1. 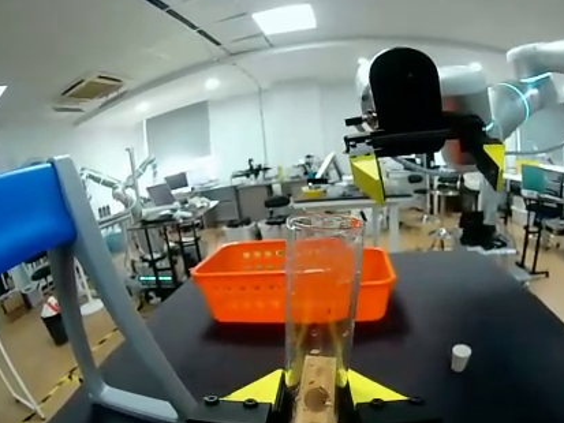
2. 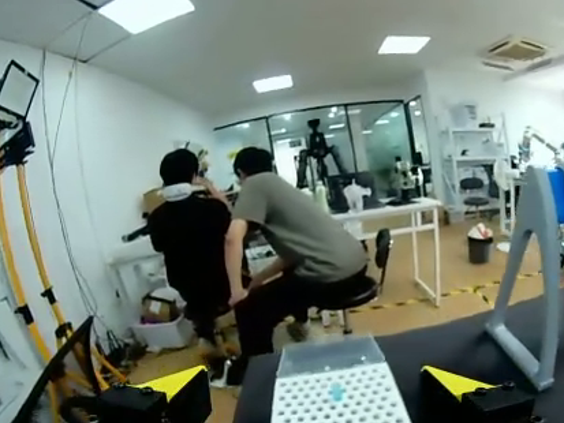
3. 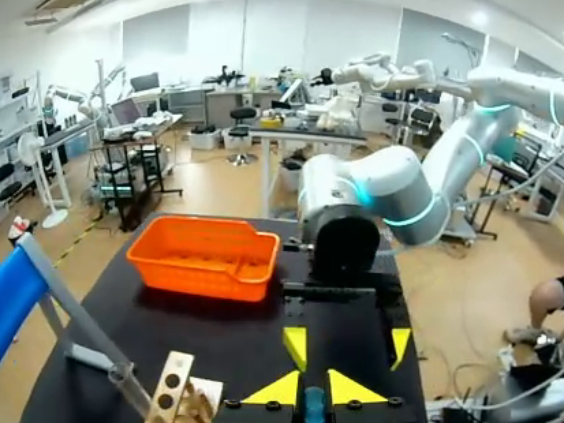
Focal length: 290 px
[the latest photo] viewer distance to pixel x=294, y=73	3862mm.
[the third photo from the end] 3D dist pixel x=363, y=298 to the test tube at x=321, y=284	313mm.
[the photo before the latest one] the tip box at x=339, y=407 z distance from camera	228mm.
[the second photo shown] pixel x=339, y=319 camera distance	1848mm.
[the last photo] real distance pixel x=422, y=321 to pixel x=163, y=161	2822mm.
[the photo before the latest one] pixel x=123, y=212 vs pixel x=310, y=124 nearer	Pixel x=123, y=212.
